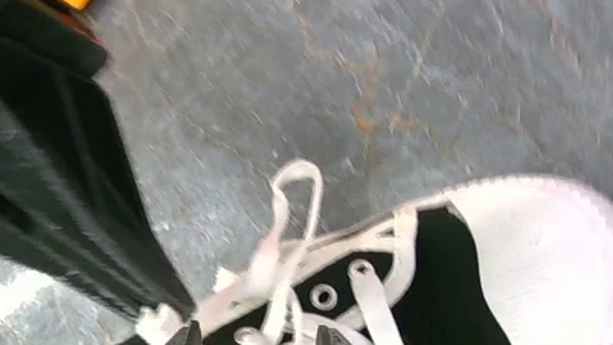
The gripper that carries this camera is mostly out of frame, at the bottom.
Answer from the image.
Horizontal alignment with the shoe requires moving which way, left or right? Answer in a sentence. To line up with the shoe, the gripper must shift right.
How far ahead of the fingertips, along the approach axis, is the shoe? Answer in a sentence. The approach-axis offset between the TCP and the shoe is 36 mm.
